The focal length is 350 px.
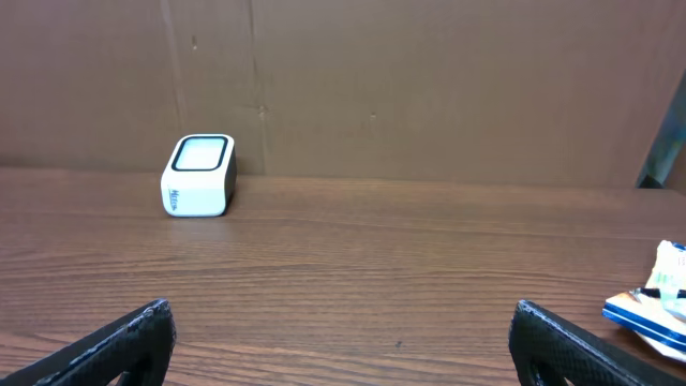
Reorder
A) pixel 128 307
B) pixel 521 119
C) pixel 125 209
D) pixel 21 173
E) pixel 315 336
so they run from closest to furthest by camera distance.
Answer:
pixel 315 336 < pixel 128 307 < pixel 125 209 < pixel 521 119 < pixel 21 173

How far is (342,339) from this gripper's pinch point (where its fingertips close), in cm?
23.8

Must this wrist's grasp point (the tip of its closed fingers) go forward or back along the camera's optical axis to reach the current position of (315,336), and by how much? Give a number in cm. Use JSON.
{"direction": "forward", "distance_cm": 22.1}

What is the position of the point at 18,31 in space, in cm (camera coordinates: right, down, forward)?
(-53.4, -26.6, 57.4)

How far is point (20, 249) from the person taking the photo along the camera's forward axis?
43.5 cm

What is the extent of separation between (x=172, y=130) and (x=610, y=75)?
2.412 feet

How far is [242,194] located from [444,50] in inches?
15.53

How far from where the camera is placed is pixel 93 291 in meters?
0.367

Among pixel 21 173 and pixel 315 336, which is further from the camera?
pixel 21 173

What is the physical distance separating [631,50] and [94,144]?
3.028 ft

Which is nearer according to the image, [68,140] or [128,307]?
[128,307]

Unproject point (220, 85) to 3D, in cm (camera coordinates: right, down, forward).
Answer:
(-20.3, -18.0, 58.8)

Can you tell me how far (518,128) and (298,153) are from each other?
0.379 meters

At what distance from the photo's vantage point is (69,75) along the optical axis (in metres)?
0.600

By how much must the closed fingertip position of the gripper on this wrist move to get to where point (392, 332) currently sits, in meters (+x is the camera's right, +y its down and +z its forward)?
(0.049, 0.095, 0.225)

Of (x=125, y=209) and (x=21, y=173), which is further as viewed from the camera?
(x=21, y=173)

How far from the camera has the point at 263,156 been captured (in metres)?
0.637

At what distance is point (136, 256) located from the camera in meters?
0.422

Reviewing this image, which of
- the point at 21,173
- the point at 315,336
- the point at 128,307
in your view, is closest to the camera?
the point at 315,336

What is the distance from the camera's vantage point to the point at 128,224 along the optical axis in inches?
19.27

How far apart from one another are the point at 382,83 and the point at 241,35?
23.7 centimetres

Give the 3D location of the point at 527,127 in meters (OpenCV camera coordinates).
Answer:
(0.315, -0.108, 0.579)

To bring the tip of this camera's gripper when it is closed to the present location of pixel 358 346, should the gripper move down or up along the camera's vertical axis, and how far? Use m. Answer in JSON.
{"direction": "down", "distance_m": 0.102}

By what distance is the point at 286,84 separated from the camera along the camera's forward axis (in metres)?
0.578

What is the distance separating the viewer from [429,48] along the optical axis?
0.539 meters

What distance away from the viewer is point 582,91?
549mm

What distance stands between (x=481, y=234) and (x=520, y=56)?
0.945ft
